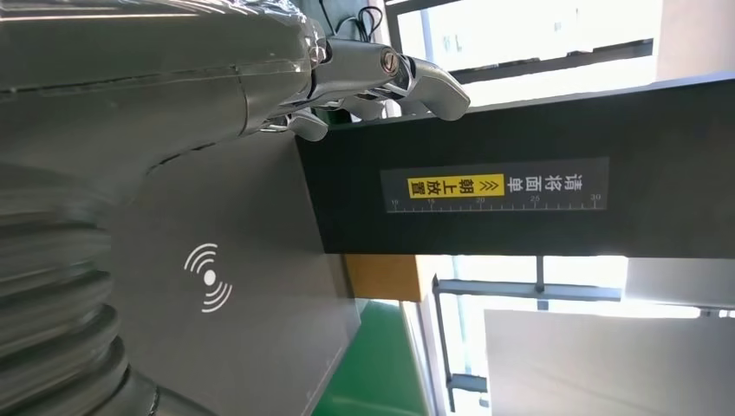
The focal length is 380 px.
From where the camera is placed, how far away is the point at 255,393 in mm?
328

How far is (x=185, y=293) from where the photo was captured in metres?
0.267

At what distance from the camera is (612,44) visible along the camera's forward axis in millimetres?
2448

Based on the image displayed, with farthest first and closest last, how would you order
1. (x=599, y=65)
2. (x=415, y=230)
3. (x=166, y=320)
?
(x=599, y=65) → (x=415, y=230) → (x=166, y=320)

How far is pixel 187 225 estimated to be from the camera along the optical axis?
27.1 cm

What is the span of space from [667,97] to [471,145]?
0.150 metres

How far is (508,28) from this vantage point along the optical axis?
2653 millimetres

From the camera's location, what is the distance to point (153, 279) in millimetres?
243

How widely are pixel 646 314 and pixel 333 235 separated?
124.32 inches

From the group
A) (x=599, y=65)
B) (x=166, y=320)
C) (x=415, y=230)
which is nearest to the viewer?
(x=166, y=320)

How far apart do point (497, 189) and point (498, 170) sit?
0.019 metres

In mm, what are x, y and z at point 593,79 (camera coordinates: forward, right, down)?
(2559, 1553, -906)

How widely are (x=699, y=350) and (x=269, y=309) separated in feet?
11.287

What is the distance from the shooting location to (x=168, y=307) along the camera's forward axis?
0.826 ft

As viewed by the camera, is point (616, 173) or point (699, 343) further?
point (699, 343)

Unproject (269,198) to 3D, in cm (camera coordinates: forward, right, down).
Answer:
(36.6, -9.5, -1.3)

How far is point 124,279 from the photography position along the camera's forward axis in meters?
0.224

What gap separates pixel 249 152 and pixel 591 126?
29.5cm

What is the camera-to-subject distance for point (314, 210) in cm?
43.6

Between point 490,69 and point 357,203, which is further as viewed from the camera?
point 490,69

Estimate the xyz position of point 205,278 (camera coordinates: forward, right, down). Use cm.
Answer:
(28.4, -12.3, 5.1)

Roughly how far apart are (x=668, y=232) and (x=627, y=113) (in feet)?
0.362

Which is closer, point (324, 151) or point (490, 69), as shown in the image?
point (324, 151)
